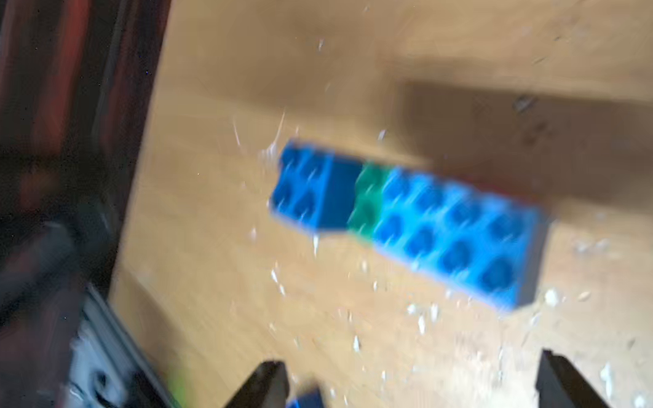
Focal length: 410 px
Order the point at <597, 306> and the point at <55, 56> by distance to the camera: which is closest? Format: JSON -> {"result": "point at <597, 306>"}
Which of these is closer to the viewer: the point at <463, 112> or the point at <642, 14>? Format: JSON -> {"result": "point at <642, 14>"}
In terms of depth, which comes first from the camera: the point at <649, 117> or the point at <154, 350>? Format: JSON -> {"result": "point at <649, 117>"}
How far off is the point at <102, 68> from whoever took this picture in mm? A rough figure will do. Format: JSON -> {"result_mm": 641}
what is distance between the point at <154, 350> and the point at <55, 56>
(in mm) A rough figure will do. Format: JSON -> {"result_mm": 386}
